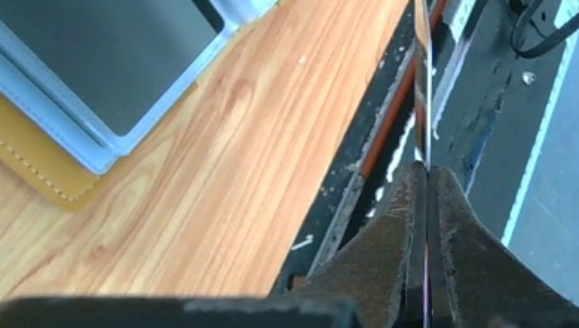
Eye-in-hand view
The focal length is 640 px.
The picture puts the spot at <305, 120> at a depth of 27 cm.
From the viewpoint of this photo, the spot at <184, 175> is 24 cm away.
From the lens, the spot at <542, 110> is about 40 cm away.
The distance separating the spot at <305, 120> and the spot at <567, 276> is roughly 29 cm.
